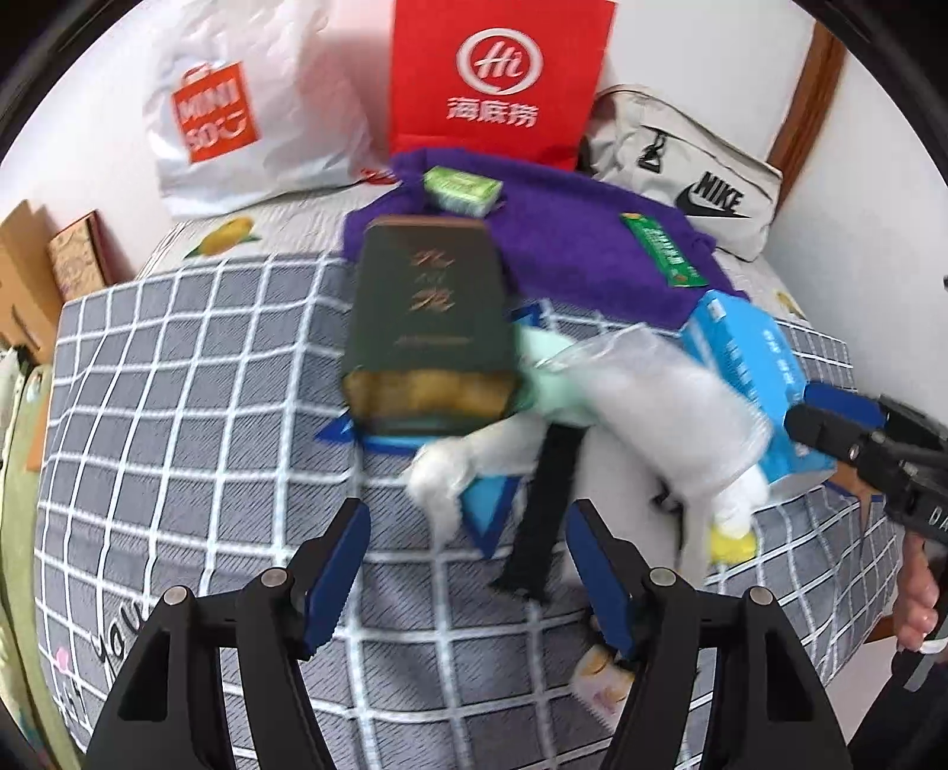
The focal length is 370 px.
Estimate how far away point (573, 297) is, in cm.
25.8
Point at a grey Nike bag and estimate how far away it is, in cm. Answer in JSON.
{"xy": [681, 172], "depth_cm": 32.8}
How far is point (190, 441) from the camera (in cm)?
17.1
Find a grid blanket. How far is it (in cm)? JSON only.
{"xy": [177, 415], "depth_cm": 17.7}
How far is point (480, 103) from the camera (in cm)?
29.0
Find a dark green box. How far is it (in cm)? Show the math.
Location: (428, 320)
Endpoints: (347, 328), (515, 324)
Apparent size = sqrt((515 - 347)^2 + (328 - 324)^2) = 168 px
Real size: about 7.7 cm
Depth = focal length * real size / apparent size = 370 * 7.7 / 168 = 17.0 cm
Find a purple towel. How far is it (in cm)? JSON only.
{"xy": [569, 237], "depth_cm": 31.4}
